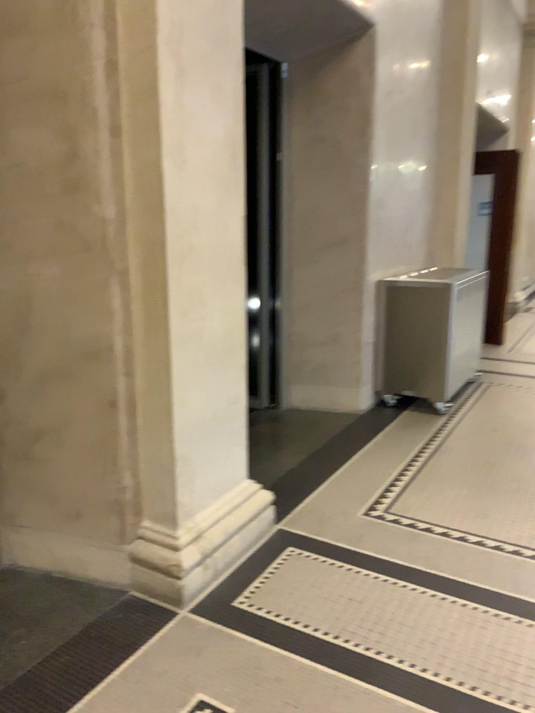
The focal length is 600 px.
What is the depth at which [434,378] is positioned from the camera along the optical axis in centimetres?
452

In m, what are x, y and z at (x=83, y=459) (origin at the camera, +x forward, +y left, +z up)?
(2.36, 0.72, -0.44)

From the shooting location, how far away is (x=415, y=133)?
192 inches

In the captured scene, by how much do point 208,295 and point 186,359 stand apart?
29cm

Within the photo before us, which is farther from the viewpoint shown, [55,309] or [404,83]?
[404,83]

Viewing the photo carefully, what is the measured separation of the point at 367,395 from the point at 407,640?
270 cm

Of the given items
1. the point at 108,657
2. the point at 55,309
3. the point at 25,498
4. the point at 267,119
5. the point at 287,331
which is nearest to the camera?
the point at 108,657

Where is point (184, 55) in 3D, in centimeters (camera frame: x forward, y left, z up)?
(215, 30, 106)

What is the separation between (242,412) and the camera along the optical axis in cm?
280

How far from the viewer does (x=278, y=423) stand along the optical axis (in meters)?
4.40

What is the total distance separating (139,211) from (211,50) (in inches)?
27.8

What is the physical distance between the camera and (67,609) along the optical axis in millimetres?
2295

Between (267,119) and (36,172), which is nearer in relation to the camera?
(36,172)

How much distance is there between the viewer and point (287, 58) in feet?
13.6

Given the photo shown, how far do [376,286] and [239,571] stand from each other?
105 inches

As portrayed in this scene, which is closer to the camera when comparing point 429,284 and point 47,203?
point 47,203

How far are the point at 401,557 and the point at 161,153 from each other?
1.96 meters

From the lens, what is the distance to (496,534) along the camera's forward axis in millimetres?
2824

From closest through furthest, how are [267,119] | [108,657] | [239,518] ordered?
[108,657]
[239,518]
[267,119]

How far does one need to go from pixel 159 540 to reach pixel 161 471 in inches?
11.2

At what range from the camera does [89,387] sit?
2289 mm

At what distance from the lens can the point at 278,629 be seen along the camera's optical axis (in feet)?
7.11

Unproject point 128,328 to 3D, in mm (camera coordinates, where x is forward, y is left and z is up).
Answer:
(2271, 527, 76)
